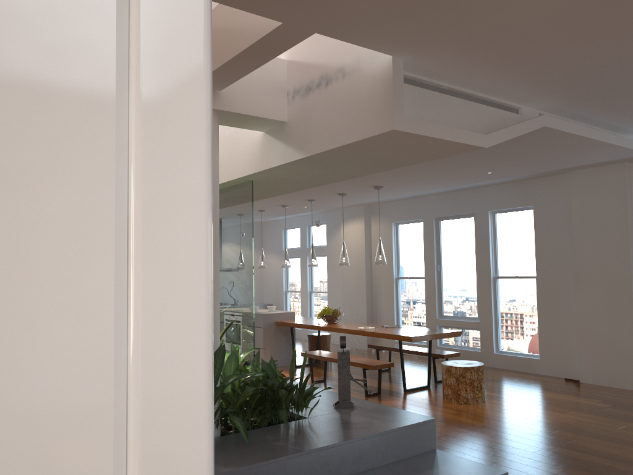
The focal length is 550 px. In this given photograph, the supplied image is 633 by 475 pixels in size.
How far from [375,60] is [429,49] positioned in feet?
1.16

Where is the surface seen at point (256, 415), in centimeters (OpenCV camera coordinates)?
(-43, 128, 394)

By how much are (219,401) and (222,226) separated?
198 cm

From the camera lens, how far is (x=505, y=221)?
816cm

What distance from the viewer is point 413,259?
9648 mm

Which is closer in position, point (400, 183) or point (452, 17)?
point (452, 17)

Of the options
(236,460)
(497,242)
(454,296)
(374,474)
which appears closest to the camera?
(236,460)

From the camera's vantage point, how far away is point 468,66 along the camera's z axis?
135 inches

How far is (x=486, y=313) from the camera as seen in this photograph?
27.1 ft

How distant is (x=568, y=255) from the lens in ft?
23.8

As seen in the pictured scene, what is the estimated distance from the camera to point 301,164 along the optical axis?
4.19 m

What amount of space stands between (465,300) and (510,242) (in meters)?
1.20

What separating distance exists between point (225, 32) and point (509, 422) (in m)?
4.25

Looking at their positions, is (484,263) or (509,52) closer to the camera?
(509,52)

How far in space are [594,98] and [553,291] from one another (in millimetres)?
3906

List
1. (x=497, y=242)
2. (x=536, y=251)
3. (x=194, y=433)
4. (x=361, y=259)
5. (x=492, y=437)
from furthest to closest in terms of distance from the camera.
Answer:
1. (x=361, y=259)
2. (x=497, y=242)
3. (x=536, y=251)
4. (x=492, y=437)
5. (x=194, y=433)

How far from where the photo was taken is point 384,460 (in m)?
3.67

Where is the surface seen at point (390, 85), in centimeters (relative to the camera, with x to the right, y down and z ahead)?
(44, -90, 324)

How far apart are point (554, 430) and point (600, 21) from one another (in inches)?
141

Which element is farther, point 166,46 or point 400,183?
point 400,183

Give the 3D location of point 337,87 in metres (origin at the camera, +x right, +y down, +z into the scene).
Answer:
(0.14, -1.00, 3.64)

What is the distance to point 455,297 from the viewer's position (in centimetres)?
883

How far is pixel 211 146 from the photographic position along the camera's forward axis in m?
0.20
